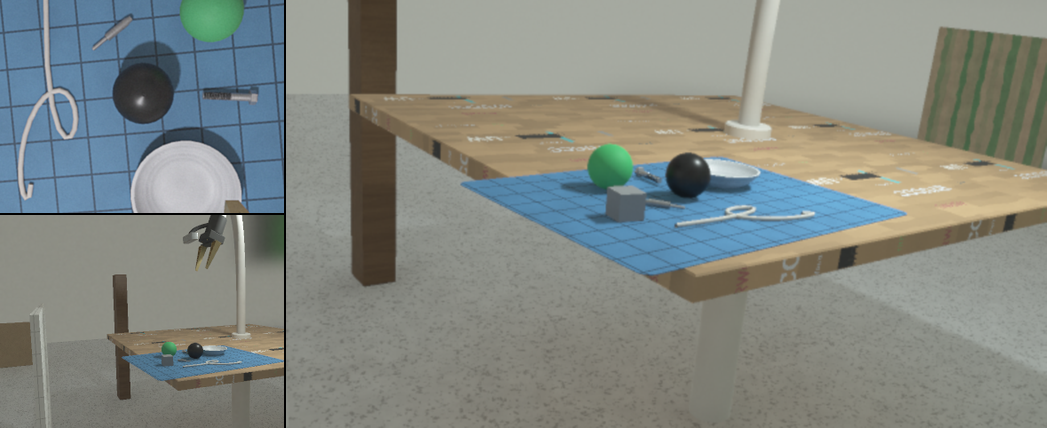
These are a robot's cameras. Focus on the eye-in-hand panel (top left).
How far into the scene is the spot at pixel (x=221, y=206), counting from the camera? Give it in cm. 40.5
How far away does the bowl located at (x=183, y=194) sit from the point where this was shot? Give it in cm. 40.9
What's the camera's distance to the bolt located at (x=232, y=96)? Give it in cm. 39.7
